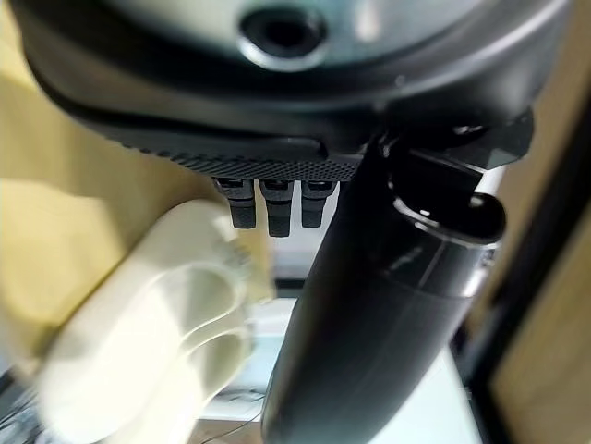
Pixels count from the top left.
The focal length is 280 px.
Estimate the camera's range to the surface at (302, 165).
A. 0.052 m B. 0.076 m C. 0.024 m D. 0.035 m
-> B
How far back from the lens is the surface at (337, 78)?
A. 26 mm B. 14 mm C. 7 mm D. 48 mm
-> D
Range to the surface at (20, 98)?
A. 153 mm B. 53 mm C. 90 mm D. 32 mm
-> A
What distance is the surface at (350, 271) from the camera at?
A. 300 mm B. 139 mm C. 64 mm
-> C
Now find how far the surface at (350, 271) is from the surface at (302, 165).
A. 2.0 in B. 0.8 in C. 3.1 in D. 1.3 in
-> D
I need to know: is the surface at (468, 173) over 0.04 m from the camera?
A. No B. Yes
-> B
